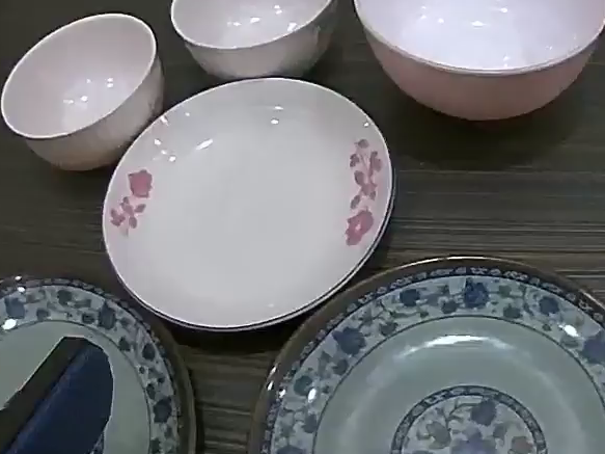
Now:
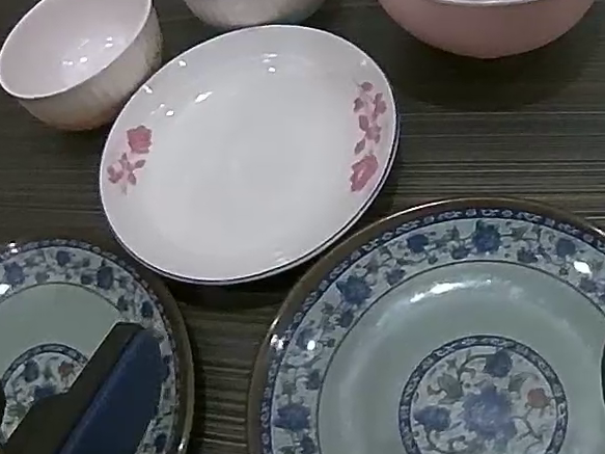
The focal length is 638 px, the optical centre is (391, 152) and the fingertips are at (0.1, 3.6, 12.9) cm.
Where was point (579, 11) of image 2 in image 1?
[569, 79]
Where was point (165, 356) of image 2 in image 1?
[167, 396]
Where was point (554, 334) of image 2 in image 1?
[537, 386]
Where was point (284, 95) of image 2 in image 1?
[283, 147]
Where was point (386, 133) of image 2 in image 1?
[382, 190]
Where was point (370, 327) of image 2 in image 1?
[365, 376]
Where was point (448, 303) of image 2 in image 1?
[438, 355]
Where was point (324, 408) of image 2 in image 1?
[319, 451]
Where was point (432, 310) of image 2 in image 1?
[423, 361]
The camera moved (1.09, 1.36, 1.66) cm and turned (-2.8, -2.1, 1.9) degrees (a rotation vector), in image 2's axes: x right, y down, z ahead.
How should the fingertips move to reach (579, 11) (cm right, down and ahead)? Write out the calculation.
In image 1: (569, 79)
Lens distortion: too large to triangulate
Depth by eye ≈ 31.8 cm
Right of the camera ≈ 9.9 cm
Down from the camera ≈ -7.3 cm
From the fingertips = (right, down, depth) − fingertips = (9.9, -7.3, 31.8) − (0.1, 3.6, 12.9) = (9.8, -10.9, 18.9) cm
Between the fingers? no
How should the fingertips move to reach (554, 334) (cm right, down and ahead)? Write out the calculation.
In image 1: (537, 386)
Lens distortion: too large to triangulate
Depth by eye ≈ 26.9 cm
Right of the camera ≈ 7.3 cm
Down from the camera ≈ 8.1 cm
From the fingertips = (right, down, depth) − fingertips = (7.3, 8.1, 26.9) − (0.1, 3.6, 12.9) = (7.2, 4.5, 14.0) cm
Between the fingers? no
